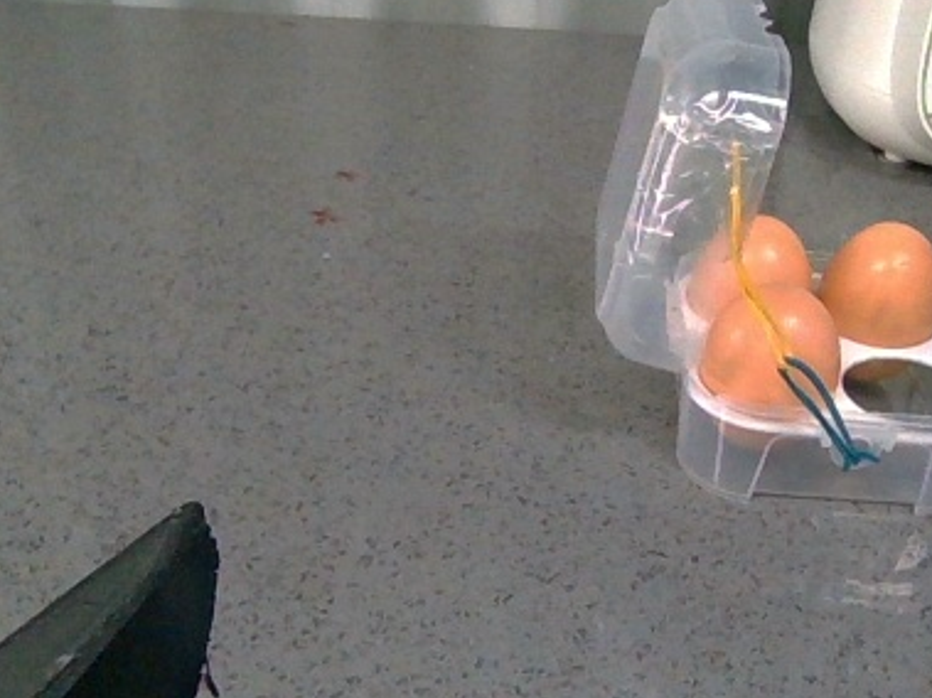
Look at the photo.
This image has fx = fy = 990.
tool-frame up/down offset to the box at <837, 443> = 10 centimetres down
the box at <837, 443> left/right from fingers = 8 centimetres right
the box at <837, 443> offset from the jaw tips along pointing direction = 15 centimetres
